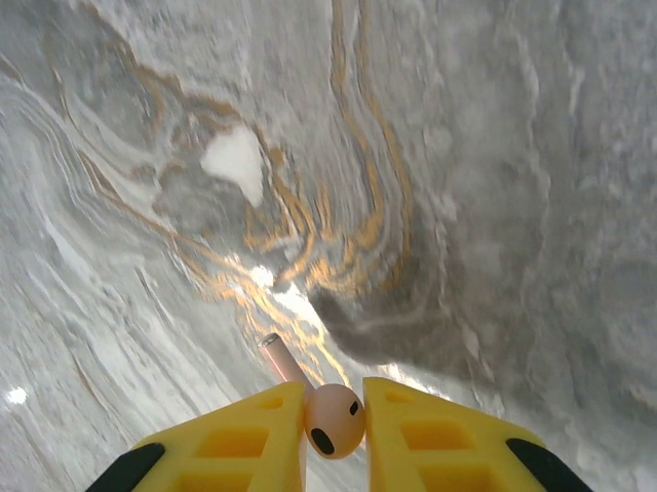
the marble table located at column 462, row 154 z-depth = 0.089 m
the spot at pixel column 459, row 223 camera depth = 0.093 m
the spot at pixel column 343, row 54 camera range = 0.094 m
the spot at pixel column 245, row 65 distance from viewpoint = 0.103 m
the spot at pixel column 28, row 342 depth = 0.163 m
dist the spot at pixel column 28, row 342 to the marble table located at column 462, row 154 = 0.181 m
